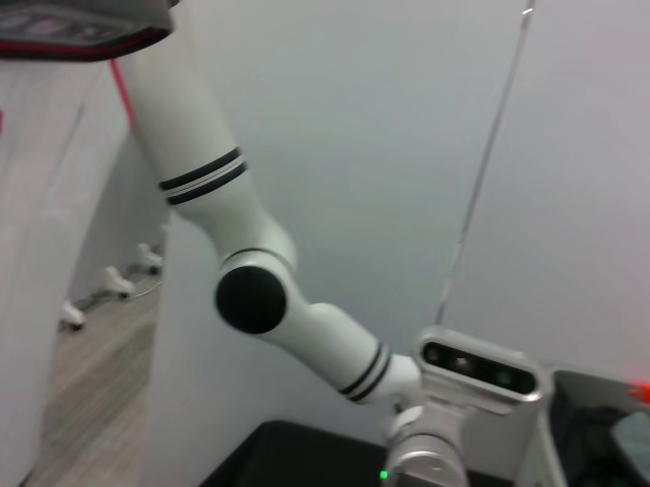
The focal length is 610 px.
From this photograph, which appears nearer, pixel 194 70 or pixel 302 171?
pixel 194 70

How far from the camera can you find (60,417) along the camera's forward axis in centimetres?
166.7

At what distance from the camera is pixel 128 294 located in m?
2.383

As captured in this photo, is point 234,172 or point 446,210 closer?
point 234,172

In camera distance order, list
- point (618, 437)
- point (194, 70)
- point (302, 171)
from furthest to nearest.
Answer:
1. point (302, 171)
2. point (618, 437)
3. point (194, 70)

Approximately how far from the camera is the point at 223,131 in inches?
20.19

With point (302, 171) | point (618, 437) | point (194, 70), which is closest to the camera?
point (194, 70)

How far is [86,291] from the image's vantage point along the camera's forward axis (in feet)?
7.512

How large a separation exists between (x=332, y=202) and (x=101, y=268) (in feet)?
5.803

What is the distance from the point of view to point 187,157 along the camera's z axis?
19.36 inches

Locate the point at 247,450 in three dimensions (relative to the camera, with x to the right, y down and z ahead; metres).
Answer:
(-0.123, 0.298, 0.897)

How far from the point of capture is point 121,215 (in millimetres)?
2390

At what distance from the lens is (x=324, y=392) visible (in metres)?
0.880

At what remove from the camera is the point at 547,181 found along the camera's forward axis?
0.757 m

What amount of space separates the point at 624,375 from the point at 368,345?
0.455 metres

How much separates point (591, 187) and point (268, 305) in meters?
0.458

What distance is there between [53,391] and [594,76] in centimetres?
163.0

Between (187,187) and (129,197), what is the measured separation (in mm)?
2030

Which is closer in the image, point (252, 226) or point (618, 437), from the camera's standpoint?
point (252, 226)

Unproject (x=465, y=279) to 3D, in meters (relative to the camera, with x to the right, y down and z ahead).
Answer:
(0.175, 0.044, 0.807)

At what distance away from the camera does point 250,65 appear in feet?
2.566

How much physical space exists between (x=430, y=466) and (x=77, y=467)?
130.9 centimetres

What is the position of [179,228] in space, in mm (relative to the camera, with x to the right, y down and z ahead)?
(-213, -24, 861)
